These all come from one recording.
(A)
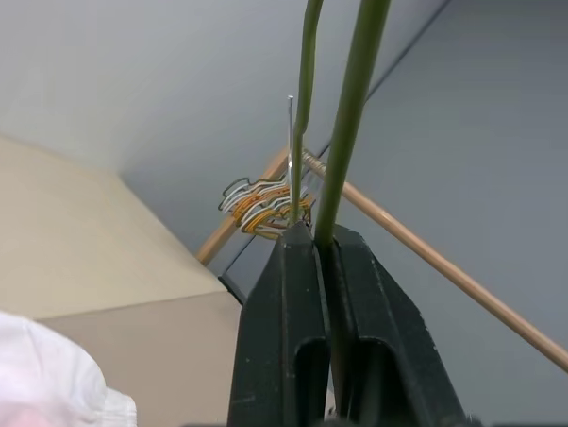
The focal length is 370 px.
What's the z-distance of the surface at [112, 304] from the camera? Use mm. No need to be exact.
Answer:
439
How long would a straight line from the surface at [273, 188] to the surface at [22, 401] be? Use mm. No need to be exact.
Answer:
545
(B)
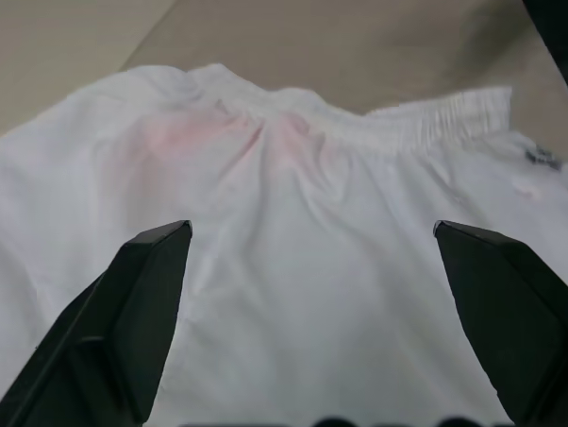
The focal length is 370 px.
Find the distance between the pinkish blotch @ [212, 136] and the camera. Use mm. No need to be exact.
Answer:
261
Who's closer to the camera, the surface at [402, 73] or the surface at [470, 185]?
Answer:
surface at [470, 185]
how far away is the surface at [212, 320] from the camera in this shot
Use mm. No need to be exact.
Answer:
184
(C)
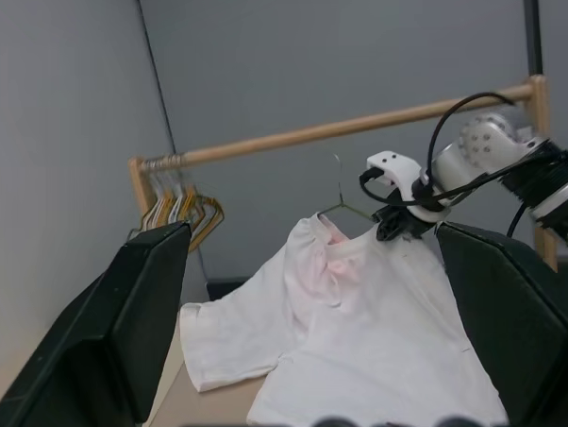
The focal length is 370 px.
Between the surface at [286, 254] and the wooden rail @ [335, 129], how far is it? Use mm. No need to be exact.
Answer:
232
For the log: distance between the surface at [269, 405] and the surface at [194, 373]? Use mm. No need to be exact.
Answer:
141
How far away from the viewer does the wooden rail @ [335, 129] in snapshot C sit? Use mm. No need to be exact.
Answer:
647
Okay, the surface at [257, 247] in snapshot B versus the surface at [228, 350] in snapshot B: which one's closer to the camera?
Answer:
surface at [228, 350] in snapshot B
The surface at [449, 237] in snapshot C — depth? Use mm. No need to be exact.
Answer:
102
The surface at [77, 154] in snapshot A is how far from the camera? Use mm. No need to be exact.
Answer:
713
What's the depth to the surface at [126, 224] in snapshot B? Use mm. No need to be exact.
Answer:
233
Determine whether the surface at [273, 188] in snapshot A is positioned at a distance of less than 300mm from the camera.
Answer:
No.
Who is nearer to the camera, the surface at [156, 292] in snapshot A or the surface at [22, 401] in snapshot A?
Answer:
surface at [22, 401] in snapshot A
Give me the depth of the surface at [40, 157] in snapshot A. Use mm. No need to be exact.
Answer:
653
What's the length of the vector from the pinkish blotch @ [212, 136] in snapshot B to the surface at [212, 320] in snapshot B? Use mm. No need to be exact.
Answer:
133
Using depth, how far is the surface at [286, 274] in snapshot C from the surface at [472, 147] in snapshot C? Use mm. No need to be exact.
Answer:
322
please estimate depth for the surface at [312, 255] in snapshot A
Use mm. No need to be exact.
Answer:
76
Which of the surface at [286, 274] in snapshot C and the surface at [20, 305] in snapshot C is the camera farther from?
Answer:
surface at [20, 305] in snapshot C
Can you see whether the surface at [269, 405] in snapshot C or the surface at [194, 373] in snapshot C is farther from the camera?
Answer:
surface at [194, 373] in snapshot C
